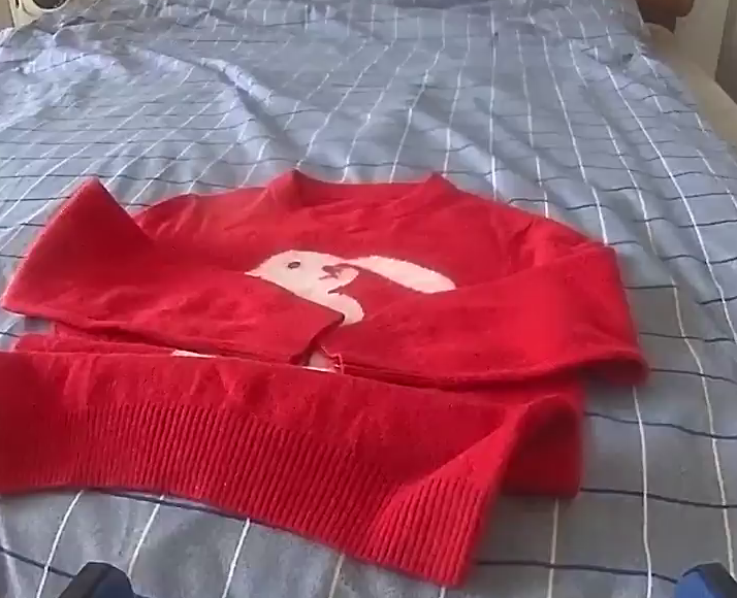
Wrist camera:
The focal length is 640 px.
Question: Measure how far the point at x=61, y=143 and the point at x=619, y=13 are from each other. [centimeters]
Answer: ~123.4 cm

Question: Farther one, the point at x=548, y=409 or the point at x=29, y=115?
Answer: the point at x=29, y=115

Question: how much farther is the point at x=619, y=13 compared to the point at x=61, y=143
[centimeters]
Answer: ~57.7 cm

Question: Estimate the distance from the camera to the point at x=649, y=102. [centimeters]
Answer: ~83.6 cm

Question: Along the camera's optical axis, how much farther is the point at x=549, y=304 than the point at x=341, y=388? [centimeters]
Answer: ~7.8 cm

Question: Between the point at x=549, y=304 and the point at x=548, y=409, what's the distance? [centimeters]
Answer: ~12.4 cm

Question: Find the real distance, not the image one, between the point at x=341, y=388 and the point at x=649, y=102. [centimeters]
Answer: ~74.4 cm

